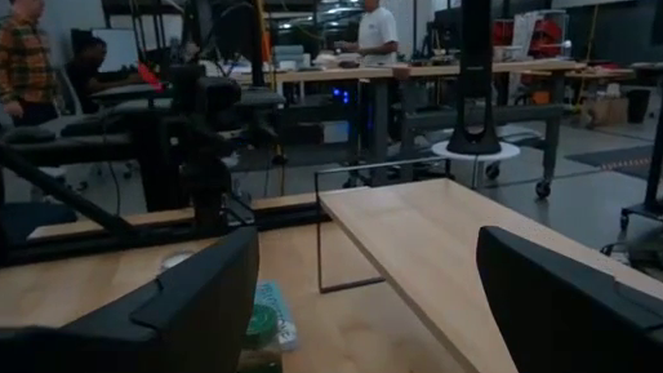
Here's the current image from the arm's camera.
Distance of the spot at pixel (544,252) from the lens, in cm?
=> 8.9 centimetres
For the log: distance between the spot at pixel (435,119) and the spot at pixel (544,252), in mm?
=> 2683 millimetres
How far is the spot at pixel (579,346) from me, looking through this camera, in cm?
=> 7.0 centimetres
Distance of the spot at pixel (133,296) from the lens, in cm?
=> 6.9 centimetres
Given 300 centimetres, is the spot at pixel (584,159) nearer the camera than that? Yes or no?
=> no
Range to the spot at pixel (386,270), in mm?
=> 379 millimetres
